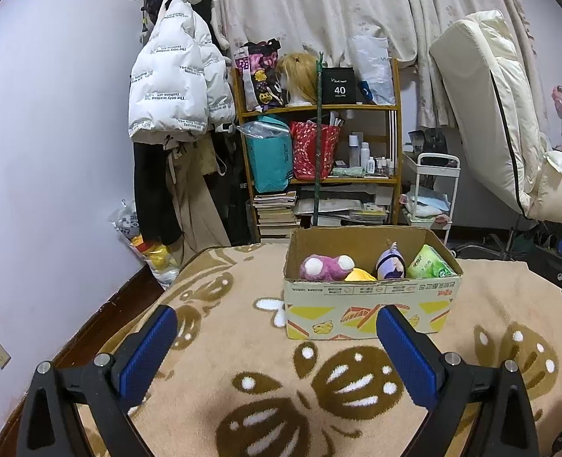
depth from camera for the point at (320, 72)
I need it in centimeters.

It's 83.9 centimeters away.

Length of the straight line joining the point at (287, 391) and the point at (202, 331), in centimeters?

The distance is about 17.7 centimeters.

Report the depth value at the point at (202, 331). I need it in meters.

Looks like 0.357 meters.

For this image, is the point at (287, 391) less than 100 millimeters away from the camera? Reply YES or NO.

NO

